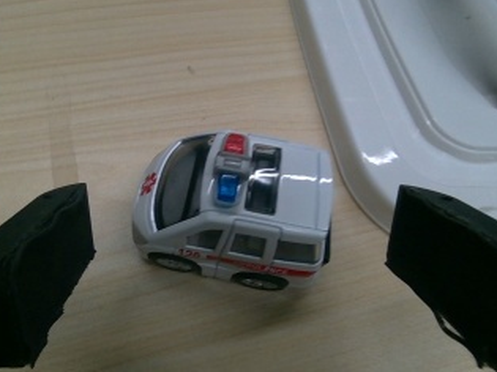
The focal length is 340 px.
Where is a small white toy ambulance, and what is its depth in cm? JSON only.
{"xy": [234, 210], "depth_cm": 8.9}
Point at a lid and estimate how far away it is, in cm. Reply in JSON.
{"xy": [428, 89], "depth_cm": 15.0}
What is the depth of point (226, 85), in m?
0.159
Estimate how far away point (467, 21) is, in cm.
17.7
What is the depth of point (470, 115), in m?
0.144
